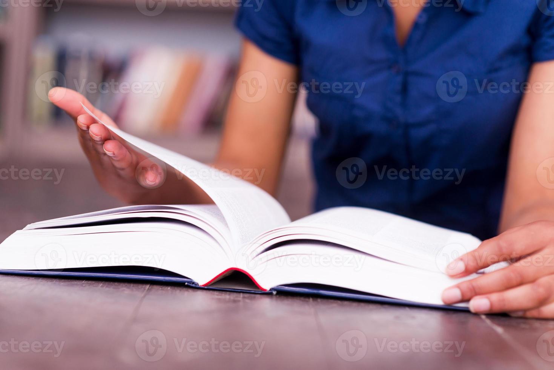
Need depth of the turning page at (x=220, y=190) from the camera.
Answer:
53.3 centimetres
